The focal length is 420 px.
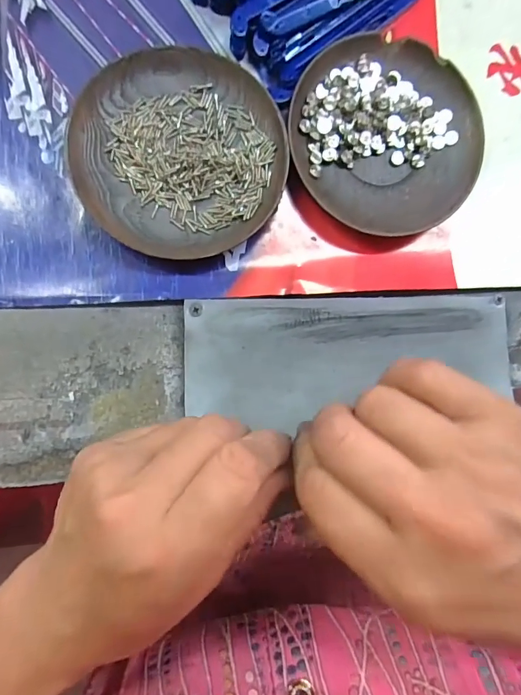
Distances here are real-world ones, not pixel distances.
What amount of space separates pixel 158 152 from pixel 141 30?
7.9 centimetres

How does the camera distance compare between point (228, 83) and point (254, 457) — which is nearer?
point (254, 457)

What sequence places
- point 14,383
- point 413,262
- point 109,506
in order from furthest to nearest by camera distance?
point 413,262 > point 14,383 > point 109,506

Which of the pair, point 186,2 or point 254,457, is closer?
point 254,457

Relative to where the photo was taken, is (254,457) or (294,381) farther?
(294,381)

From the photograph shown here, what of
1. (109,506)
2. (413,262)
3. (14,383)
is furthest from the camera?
(413,262)

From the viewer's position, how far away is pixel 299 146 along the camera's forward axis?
238mm

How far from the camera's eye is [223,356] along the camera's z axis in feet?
0.774

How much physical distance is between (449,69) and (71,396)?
29.4 centimetres

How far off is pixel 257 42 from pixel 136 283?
155 mm

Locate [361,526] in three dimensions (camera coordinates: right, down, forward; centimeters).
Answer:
(3.3, 5.8, 13.5)

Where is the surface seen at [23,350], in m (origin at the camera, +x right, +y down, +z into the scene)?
(-0.133, 0.002, 0.234)

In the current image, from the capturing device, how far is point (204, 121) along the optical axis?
24.1 cm

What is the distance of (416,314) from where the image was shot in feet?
0.837

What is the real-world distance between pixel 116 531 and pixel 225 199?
0.179 m

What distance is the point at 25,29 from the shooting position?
23.8 cm

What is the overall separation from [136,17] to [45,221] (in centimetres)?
13.2

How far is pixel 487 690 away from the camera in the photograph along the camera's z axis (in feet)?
0.610

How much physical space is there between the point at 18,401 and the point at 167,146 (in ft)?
0.546

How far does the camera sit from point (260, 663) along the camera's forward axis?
22.4 centimetres

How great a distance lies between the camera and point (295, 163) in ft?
0.769

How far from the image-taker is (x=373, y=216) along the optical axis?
0.246 metres

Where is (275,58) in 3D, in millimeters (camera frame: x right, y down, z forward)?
(9, -168, 242)
